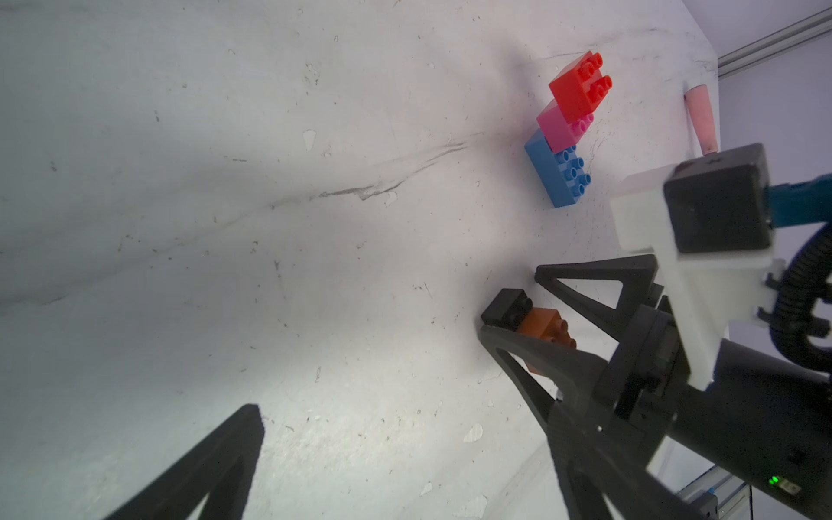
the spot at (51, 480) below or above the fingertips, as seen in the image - Below.
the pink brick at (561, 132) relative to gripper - 11.7 cm to the right, 6.6 cm up, 17.7 cm forward.
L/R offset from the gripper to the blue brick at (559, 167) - 12.5 cm to the right.
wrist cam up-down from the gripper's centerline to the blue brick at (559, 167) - 4.0 cm up.
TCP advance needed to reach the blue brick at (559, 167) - 18.7 cm.
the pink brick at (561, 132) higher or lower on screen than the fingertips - Higher.
